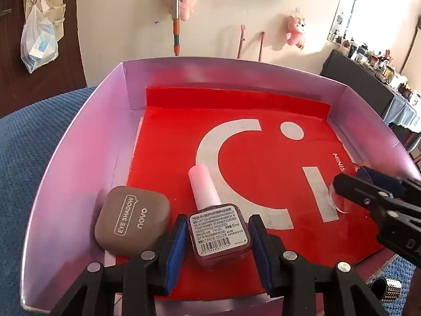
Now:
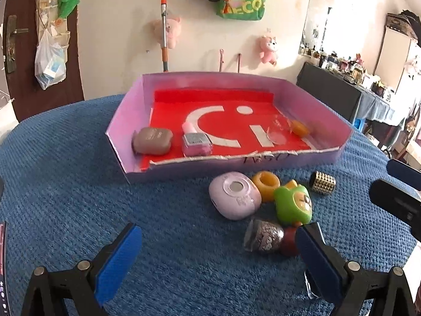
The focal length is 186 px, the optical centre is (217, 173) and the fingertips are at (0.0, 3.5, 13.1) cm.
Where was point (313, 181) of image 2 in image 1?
[382, 292]
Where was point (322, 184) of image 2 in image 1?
[390, 295]
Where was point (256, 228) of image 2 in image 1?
out of view
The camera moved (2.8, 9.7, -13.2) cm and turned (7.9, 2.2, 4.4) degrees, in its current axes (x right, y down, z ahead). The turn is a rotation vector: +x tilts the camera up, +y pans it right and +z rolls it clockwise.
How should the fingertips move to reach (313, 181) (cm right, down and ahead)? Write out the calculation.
Same point in image 1: (382, 292)
Lens distortion: too large to triangulate
Depth: about 21.1 cm
Right of the camera: about 11.9 cm
Down from the camera: about 1.1 cm
Offset = (right, down, depth) - fingertips = (11.9, 1.1, 21.1) - (0.0, 3.5, 13.1) = (11.9, -2.4, 8.0) cm
Is that point where the fingertips would close? no
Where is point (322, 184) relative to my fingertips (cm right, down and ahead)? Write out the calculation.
Same point in image 1: (390, 295)
Lens distortion: too large to triangulate
Depth: about 20.5 cm
Right of the camera: about 13.0 cm
Down from the camera: about 1.4 cm
Offset = (right, down, depth) - fingertips = (13.0, 1.4, 20.5) - (0.0, 3.5, 13.1) = (13.0, -2.1, 7.4) cm
Is that point where the fingertips would close? no
